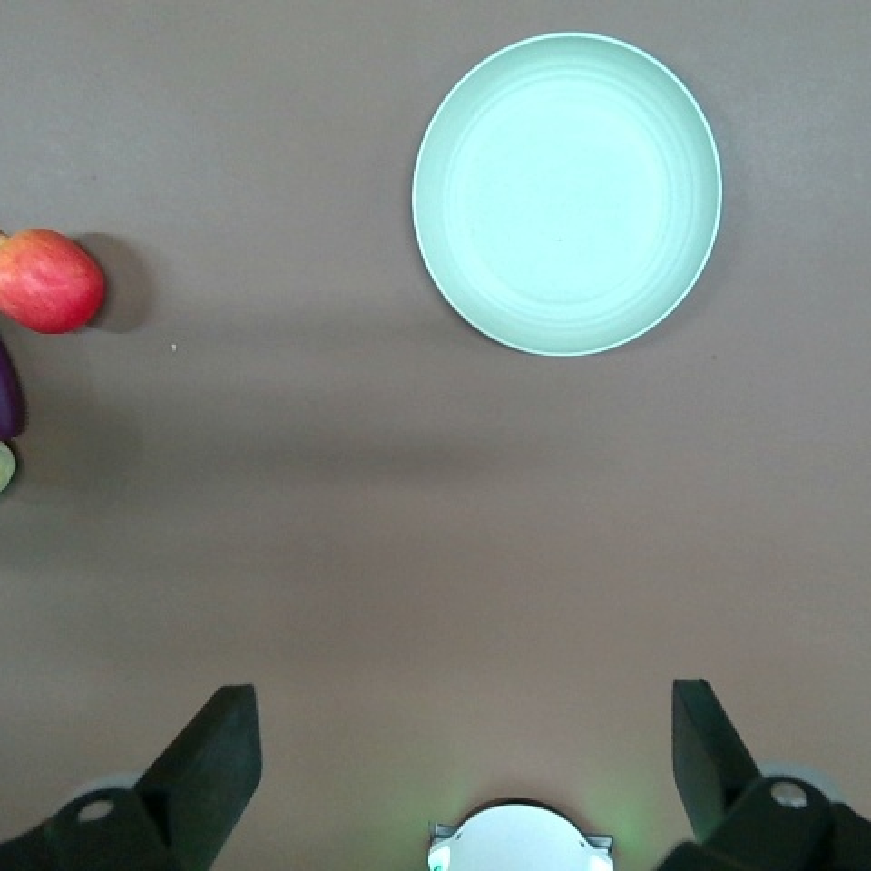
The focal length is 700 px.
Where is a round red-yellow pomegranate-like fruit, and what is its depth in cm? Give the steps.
Position in the image: (39, 276)
Edge pixels: (37, 330), (44, 229)
Size in the image = √((44 - 37)² + (330 - 229)²) = 101 px
Real size ≈ 7.6 cm
Distance = focal length × real size / size in the image = 700 × 7.6 / 101 = 52.7 cm
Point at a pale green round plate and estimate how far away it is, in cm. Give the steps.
Position in the image: (567, 189)
Edge pixels: (412, 194), (721, 194)
Size in the image = 721 - 412 = 309 px
Real size ≈ 22.7 cm
Distance = focal length × real size / size in the image = 700 × 22.7 / 309 = 51.4 cm
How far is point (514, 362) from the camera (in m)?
0.57
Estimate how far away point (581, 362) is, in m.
0.57
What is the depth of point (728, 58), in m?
0.50
